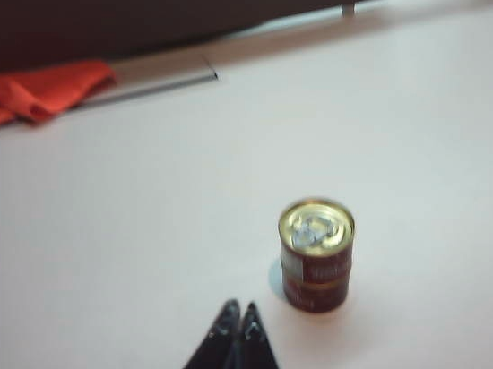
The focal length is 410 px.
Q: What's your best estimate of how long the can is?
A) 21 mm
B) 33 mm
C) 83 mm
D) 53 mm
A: C)
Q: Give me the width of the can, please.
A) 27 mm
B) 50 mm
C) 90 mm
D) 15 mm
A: B)
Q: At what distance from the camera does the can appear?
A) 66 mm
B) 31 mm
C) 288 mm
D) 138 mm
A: C)
